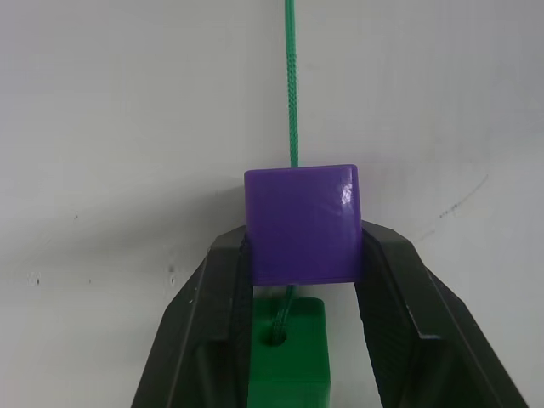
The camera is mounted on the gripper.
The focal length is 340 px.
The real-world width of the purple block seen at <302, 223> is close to 1.1 inches.
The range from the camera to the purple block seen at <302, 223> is 3.3 inches.
